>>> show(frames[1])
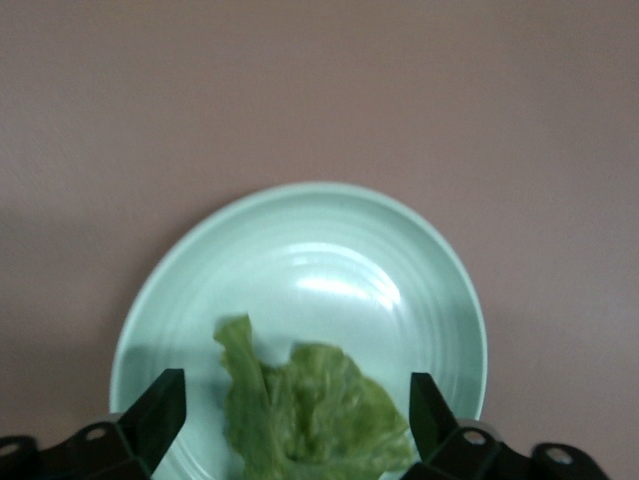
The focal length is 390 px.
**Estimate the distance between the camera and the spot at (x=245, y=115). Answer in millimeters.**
200

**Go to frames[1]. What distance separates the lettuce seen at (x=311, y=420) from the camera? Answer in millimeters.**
189

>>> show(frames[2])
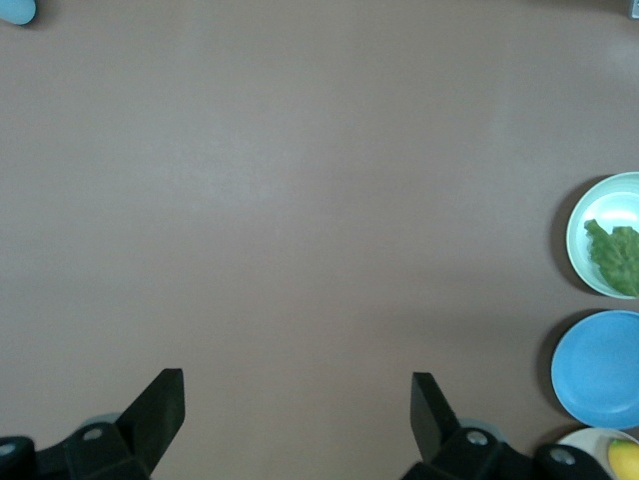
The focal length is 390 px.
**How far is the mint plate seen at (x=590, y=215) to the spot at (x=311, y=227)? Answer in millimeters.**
448

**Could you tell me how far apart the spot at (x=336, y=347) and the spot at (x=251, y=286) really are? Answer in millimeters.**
176

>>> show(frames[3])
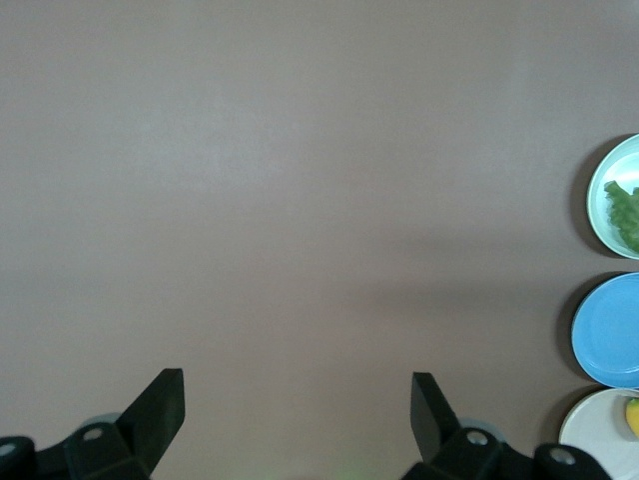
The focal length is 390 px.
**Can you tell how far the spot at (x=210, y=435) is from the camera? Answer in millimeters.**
677

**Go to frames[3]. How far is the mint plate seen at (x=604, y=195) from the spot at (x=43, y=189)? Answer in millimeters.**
895

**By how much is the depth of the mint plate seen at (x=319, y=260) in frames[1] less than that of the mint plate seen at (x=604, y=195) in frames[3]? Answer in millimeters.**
398

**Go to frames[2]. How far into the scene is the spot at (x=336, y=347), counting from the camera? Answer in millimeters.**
654

